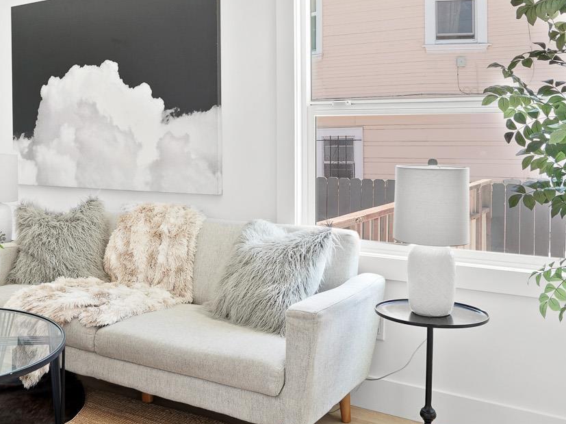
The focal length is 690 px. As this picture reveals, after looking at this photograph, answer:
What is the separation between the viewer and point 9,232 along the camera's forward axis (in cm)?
410

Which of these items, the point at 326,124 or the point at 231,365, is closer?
the point at 231,365

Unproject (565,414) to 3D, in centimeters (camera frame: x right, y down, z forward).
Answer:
(105, 76, 293)

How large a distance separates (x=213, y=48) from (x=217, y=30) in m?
0.09

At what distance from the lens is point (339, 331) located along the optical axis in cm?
264

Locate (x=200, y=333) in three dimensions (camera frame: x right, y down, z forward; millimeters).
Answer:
(-337, 476, 2761)

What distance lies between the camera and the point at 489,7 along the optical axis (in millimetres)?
3032

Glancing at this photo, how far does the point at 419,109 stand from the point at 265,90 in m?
0.73

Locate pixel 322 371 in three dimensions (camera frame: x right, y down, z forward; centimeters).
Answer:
(12, 56, 256)

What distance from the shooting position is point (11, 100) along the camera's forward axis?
169 inches

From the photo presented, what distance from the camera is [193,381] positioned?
8.74ft

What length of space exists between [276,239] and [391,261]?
1.78ft

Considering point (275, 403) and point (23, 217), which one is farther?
point (23, 217)

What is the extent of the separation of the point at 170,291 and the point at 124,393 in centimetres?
52

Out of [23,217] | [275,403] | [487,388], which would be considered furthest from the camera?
[23,217]

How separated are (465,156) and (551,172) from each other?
42.0 inches

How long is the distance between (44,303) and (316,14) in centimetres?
187

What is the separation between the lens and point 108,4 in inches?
148

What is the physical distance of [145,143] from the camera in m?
3.73

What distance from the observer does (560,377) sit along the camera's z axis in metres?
2.92

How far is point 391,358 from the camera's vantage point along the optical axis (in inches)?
127

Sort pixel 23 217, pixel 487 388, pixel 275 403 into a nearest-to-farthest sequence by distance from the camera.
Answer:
pixel 275 403
pixel 487 388
pixel 23 217

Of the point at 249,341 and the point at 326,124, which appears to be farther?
the point at 326,124
